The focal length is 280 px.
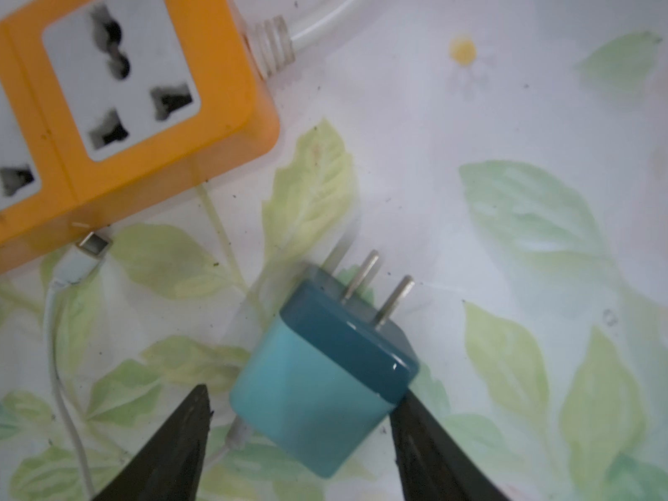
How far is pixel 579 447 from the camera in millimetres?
112

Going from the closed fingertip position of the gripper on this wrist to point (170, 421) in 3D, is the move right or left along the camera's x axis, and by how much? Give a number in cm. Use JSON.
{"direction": "left", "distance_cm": 3.4}

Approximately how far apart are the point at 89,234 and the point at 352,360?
0.104 meters

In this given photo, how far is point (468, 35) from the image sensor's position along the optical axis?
0.094 meters

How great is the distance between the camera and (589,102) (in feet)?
0.319

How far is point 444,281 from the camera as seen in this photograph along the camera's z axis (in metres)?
0.104

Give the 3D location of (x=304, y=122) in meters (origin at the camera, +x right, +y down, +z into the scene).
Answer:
(-0.011, -0.042, 0.097)

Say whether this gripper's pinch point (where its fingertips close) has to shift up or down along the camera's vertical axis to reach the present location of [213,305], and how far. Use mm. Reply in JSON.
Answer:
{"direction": "up", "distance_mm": 28}

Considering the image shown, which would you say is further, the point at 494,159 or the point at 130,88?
the point at 494,159

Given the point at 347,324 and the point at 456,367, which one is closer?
the point at 347,324

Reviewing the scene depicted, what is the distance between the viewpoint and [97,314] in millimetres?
104

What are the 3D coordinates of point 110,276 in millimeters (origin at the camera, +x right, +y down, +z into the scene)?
(-88, 10, 102)

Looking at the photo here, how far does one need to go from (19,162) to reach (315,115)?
0.287 feet

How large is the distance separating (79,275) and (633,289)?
19.9 centimetres

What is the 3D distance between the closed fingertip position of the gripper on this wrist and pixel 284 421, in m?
0.012

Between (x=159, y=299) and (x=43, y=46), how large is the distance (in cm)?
7.9

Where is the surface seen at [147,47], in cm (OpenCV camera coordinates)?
(-4.7, -4.8, 6.4)

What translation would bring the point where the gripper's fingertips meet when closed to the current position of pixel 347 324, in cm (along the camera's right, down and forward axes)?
(1.4, -2.8, -1.5)

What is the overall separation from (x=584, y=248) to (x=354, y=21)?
10.4 centimetres

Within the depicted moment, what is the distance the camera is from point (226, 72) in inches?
2.58

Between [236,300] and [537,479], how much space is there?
0.125m

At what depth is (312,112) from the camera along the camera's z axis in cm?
9.7

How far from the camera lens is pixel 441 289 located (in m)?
0.104

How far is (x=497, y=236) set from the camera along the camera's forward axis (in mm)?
102

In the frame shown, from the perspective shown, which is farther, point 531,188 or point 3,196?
point 531,188
